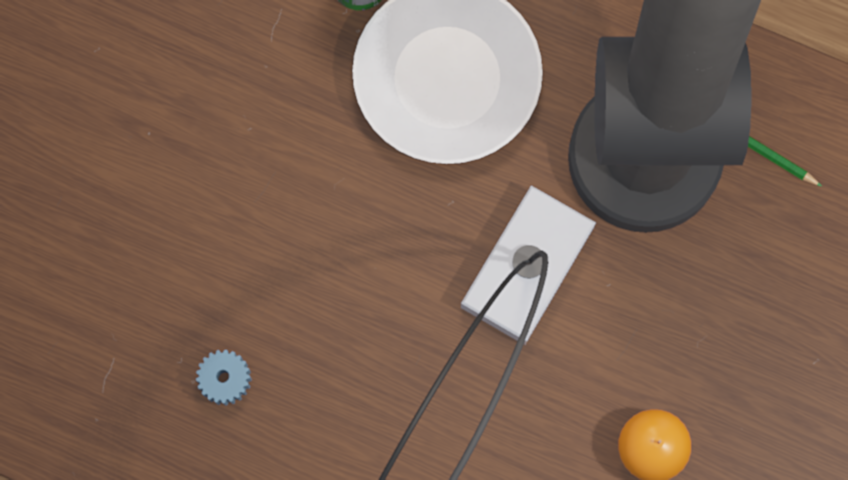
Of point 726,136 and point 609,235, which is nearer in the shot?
point 726,136

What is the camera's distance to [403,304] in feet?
5.76

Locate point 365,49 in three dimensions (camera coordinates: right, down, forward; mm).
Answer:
(-54, -174, 1782)

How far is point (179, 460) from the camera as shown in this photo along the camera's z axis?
172.8cm

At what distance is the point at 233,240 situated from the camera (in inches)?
69.60

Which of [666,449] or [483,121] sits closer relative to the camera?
[666,449]

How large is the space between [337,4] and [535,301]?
1.429 ft

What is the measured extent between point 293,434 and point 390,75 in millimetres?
341

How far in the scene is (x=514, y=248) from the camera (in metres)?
1.74

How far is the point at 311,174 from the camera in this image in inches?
70.08

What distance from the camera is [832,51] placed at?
106.00 inches

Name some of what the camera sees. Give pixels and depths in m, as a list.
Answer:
- gear (216,370): 1.723 m

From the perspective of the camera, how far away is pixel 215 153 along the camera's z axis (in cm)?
178.4

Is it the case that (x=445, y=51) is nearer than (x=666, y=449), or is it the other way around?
(x=666, y=449)

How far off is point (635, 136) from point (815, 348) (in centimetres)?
32.6

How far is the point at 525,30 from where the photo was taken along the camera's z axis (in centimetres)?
178.3

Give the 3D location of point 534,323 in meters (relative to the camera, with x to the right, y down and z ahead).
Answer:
(0.098, 0.074, 1.725)

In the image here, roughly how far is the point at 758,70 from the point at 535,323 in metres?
0.32
